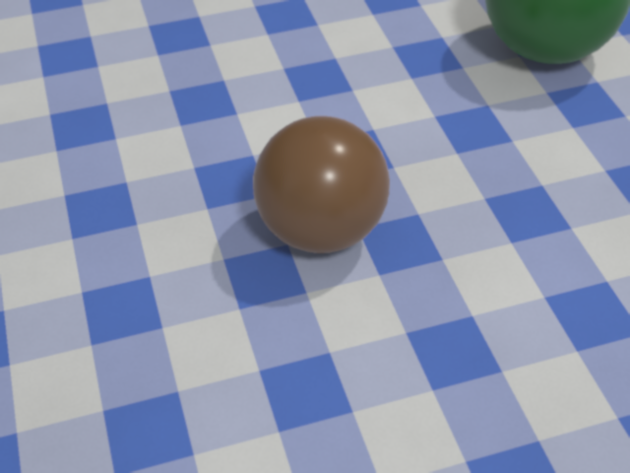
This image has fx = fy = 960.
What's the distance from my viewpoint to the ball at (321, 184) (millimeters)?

261

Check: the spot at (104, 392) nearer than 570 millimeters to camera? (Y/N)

Y

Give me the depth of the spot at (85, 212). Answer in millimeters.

303

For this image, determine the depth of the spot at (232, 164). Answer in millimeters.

317

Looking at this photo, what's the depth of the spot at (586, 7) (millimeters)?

317

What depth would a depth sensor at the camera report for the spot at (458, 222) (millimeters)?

298

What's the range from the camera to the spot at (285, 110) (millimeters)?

336

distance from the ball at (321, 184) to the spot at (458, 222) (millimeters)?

57

